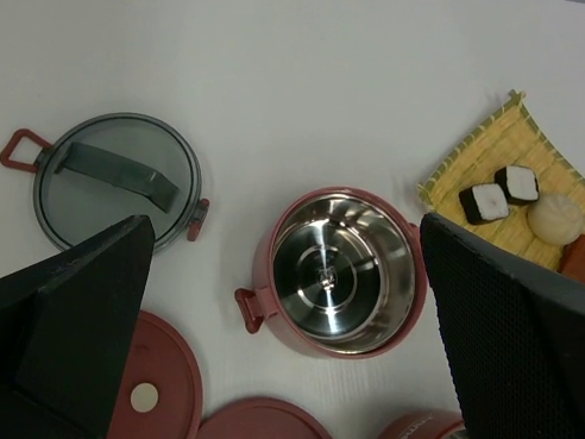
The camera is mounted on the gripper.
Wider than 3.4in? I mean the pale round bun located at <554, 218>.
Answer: No.
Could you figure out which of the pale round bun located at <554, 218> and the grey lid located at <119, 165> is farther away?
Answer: The pale round bun.
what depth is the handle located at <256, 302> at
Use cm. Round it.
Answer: 39cm.
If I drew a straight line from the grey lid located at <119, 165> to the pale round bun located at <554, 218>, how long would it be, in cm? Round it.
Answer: 45cm.
